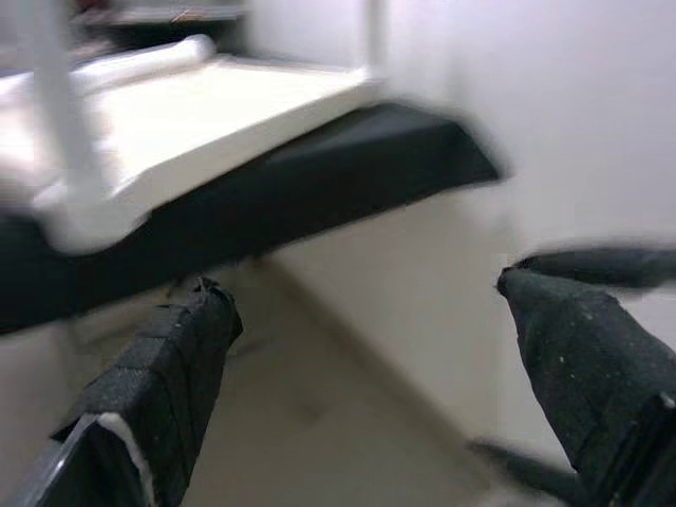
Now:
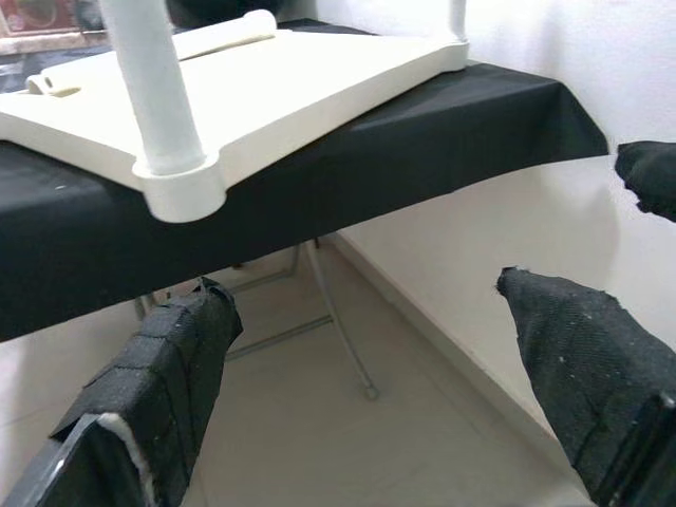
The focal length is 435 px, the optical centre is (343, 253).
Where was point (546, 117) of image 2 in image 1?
[451, 150]
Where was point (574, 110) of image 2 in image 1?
[475, 144]
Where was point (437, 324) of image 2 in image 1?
[371, 346]
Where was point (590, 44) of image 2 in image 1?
[486, 87]
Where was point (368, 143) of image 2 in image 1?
[281, 173]
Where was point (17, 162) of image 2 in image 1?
out of view
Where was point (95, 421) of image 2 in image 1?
on the gripper
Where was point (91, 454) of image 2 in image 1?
on the gripper
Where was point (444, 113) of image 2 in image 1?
[355, 146]
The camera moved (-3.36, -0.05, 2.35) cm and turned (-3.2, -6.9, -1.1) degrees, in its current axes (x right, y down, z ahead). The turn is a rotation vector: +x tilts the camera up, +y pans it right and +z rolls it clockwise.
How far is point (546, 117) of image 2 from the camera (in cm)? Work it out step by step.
In image 1: (451, 150)
Lens distortion: small
Without the rotation = (451, 150) rotated by (3.2, 6.9, 1.1) degrees = (513, 122)
Parallax in x = 513 - 546 = -33 px
Pixels from centre = 513 - 343 = 170 px
Depth = (focal length * move right - pixels from centre * move ahead) / parallax = (435 * (-3.36) - 170 * 2.35) / (-33) = (-1461.6 - 399.5) / (-33) = -1861.1 / (-33) = 56.4 cm
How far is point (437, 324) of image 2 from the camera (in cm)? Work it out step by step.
In image 1: (371, 346)
Lens distortion: small
Without the rotation = (371, 346) rotated by (3.2, 6.9, 1.1) degrees = (422, 323)
Parallax in x = 422 - 437 = -15 px
Pixels from centre = 422 - 343 = 79 px
Depth = (focal length * move right - pixels from centre * move ahead) / parallax = (435 * (-3.36) - 79 * 2.35) / (-15) = (-1461.6 - 185.65) / (-15) = -1647.25 / (-15) = 109.8 cm
